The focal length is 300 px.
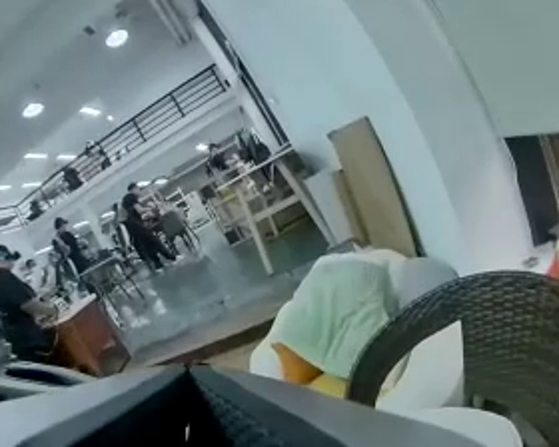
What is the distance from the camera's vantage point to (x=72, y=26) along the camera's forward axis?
5.312ft

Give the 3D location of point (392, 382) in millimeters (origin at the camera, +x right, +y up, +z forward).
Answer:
(375, -495, 923)

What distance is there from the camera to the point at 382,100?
945mm

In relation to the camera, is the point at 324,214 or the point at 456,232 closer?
the point at 456,232

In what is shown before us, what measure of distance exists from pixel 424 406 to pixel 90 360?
2.00 m

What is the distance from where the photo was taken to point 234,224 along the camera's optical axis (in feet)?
12.30

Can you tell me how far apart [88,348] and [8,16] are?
2.52m

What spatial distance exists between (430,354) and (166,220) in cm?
402.7

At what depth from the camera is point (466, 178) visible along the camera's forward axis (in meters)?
0.85

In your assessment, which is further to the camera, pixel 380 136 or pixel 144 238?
pixel 144 238

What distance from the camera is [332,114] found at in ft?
4.95

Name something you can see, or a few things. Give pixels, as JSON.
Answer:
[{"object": "chair", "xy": [524, 328]}]

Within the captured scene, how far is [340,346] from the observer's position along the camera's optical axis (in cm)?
102.9

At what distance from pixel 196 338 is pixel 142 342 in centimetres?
63.8

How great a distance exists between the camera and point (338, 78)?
1.17 m

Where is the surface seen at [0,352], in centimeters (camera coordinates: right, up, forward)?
(-20.3, -10.4, 15.6)

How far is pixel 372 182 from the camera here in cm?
143.3

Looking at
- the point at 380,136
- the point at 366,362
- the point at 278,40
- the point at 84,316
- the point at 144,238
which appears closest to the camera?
the point at 366,362
